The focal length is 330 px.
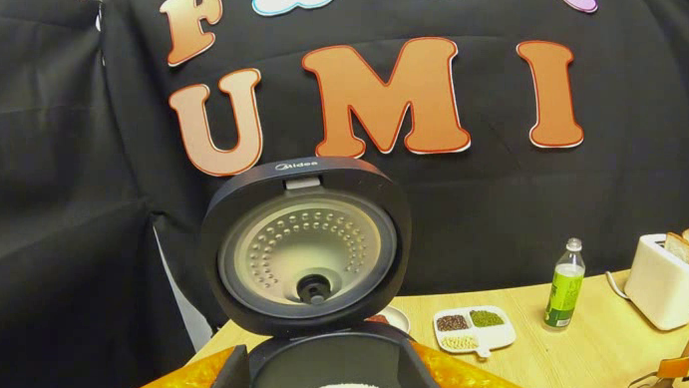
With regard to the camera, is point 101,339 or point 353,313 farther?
point 101,339

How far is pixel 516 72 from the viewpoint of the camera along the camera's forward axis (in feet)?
2.010

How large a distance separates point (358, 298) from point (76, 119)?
950 millimetres

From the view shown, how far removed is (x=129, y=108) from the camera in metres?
0.847

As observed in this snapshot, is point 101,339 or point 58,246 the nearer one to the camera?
point 58,246

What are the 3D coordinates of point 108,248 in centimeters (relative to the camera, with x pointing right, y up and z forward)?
(-68.6, -17.2, 73.2)

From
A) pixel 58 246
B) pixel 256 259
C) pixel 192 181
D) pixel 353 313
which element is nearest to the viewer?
pixel 256 259

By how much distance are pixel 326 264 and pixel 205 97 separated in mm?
693

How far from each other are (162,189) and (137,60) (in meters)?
0.526

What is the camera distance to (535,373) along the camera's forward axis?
15.12 inches

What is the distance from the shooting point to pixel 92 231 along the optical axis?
678 mm

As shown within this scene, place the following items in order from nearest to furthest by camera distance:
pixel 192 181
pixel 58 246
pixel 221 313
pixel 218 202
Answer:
pixel 218 202 < pixel 58 246 < pixel 192 181 < pixel 221 313

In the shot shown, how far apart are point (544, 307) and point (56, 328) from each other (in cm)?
118.2

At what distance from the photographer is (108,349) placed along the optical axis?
25.17 inches

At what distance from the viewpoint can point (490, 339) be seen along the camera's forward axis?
0.505m

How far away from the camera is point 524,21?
57.3 cm

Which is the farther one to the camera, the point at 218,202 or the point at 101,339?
the point at 101,339

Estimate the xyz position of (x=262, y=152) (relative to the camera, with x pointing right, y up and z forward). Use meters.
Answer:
(-0.206, 0.123, 0.788)

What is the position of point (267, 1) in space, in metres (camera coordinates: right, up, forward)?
(-0.187, 0.592, 0.694)

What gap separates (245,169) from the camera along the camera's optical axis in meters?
0.814

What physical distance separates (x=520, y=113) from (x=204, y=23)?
881 mm

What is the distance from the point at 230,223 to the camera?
29.0cm

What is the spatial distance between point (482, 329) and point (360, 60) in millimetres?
702
